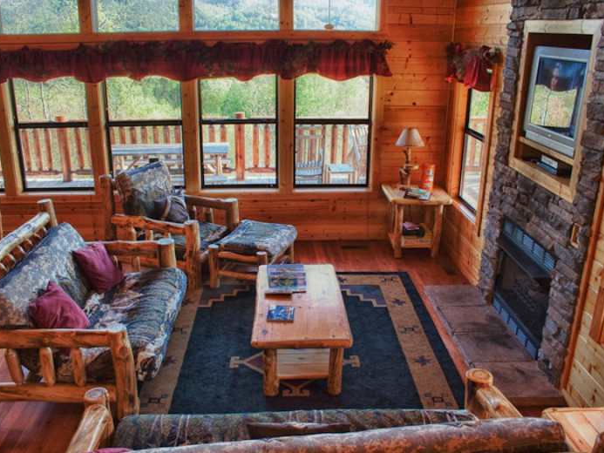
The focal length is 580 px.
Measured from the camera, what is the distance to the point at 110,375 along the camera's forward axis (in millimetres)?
3202

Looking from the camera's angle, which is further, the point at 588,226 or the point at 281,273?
the point at 281,273

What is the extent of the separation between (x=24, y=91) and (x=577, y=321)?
5199mm

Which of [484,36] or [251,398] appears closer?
[251,398]

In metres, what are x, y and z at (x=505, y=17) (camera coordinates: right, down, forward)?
(1.52, -1.56, 4.39)

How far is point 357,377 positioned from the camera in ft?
12.3

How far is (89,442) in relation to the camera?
2250 millimetres

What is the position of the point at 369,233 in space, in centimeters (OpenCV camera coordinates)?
(72, 8, 616)

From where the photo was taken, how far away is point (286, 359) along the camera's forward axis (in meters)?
3.79

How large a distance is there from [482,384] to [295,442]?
1129 mm

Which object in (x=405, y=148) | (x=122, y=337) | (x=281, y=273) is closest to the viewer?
(x=122, y=337)

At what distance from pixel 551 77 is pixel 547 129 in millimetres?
318

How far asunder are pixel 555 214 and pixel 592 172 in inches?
19.0

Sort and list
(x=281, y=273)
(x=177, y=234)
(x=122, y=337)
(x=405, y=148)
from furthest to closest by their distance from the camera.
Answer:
(x=405, y=148) > (x=177, y=234) > (x=281, y=273) > (x=122, y=337)

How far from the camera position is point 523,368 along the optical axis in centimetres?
378

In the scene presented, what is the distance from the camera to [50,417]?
11.0ft

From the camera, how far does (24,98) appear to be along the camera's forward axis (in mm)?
5673

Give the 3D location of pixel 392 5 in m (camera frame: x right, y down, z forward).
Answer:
(0.84, -2.06, 5.46)

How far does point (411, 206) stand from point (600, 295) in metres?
3.05

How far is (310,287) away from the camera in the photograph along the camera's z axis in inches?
158

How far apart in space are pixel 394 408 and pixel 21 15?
4779mm

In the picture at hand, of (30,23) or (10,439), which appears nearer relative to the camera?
(10,439)

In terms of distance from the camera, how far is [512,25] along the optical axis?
4127 millimetres
